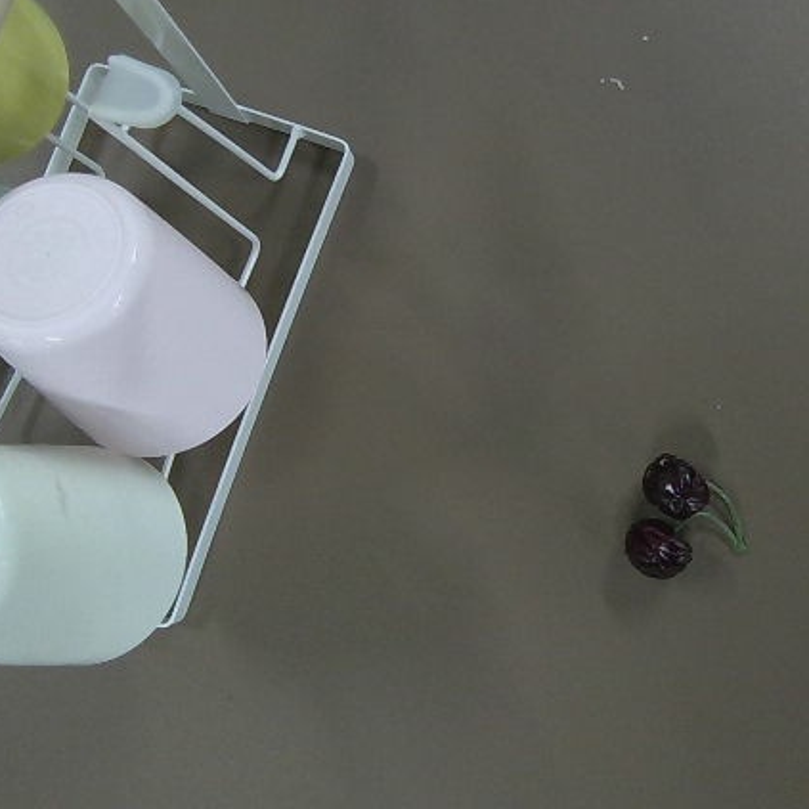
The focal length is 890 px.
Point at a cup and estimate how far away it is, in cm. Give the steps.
Position in the image: (92, 297)
Edges: (42, 393), (179, 236)
Span in the image = sqrt((179 - 42)**2 + (393 - 236)**2) = 208 px
Physical span ~ 6.1 cm
Depth = focal length * physical span / span in the image = 890 * 6.1 / 208 = 26.1 cm
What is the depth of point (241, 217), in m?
0.411
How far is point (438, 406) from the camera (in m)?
0.395
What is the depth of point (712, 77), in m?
0.415
